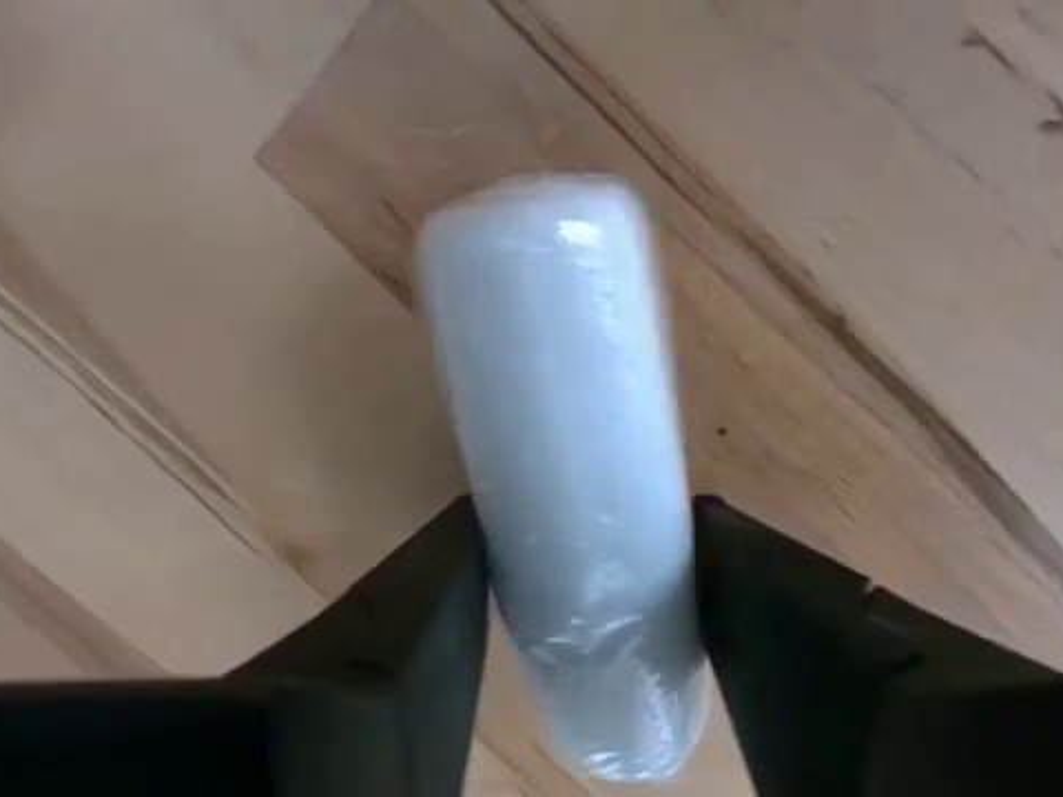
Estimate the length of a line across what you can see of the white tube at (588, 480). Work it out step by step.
True size ~ 2.7 cm
Edge pixels: (474, 496), (682, 467)
Size in pixels = sqrt((682 - 474)**2 + (496 - 467)**2) = 210 px
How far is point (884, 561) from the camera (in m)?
0.106
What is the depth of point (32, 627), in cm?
13.8
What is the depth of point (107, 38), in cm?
9.4
